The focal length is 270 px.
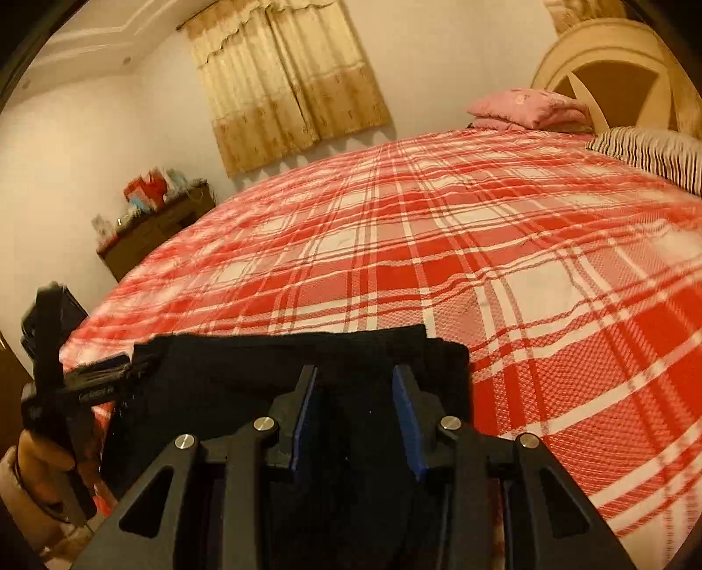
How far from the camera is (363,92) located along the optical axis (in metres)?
1.625

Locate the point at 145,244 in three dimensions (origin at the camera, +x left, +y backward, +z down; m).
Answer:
(1.539, -1.530, -0.417)

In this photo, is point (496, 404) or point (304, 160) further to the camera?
point (304, 160)

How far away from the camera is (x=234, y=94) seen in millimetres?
1648

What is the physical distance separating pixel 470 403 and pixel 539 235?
0.172 metres

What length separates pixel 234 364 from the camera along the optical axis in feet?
0.518

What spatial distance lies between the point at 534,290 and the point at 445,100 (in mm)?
2238

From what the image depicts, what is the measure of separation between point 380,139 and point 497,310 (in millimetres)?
2210

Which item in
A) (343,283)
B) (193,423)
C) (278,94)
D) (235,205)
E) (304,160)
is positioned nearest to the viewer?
(193,423)

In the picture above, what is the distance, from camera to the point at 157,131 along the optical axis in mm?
1854

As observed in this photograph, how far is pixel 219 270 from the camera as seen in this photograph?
377 mm

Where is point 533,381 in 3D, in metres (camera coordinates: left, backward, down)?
(-0.082, -0.098, 0.036)

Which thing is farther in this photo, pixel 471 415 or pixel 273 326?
pixel 273 326

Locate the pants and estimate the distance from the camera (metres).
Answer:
(245, 368), 0.153 metres

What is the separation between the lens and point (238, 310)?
9.97 inches

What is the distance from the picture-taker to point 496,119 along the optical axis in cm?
85.9

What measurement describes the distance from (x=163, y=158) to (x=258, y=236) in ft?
9.310

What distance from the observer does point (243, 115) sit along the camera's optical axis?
5.841 ft
